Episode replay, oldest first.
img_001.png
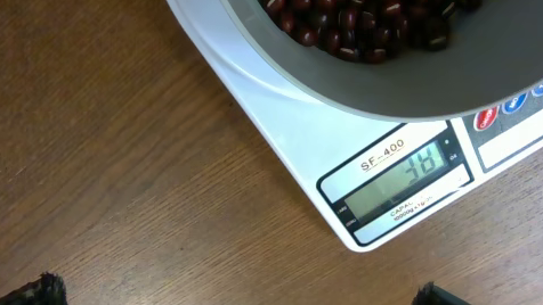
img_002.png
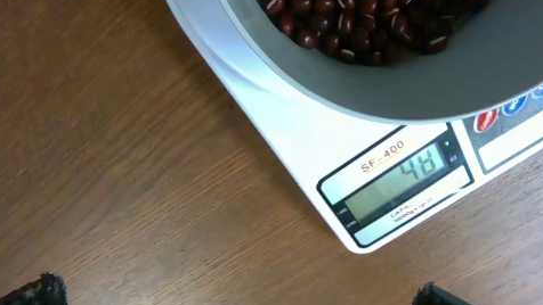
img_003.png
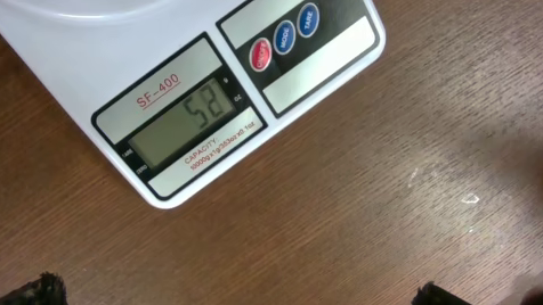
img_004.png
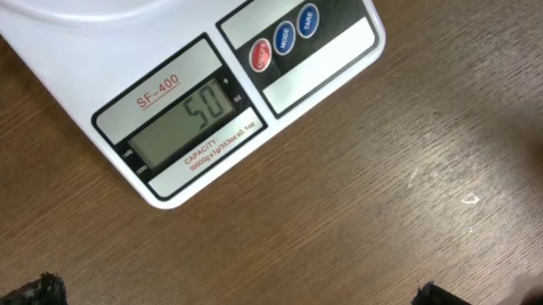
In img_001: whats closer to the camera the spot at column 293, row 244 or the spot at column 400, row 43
the spot at column 400, row 43
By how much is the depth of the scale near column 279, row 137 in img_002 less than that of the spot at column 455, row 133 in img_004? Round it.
7 cm
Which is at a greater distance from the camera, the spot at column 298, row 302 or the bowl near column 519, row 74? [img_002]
the spot at column 298, row 302
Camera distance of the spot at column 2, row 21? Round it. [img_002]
16 cm
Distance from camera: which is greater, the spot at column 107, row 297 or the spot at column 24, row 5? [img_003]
the spot at column 107, row 297
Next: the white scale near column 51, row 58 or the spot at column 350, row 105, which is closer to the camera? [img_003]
the white scale near column 51, row 58
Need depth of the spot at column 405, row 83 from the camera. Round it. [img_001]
12 cm
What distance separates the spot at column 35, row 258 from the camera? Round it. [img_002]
20 cm
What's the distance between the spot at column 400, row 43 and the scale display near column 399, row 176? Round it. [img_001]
8 cm
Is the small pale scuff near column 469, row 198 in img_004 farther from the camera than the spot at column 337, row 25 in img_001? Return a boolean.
true
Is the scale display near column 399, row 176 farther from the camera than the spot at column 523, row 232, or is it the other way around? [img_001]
the spot at column 523, row 232
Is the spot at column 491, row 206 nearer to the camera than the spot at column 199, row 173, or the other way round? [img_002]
the spot at column 199, row 173
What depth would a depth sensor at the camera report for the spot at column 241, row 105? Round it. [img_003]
19 cm
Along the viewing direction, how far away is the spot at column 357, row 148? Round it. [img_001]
17 cm
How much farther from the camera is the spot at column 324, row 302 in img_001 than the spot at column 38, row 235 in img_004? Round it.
4 cm
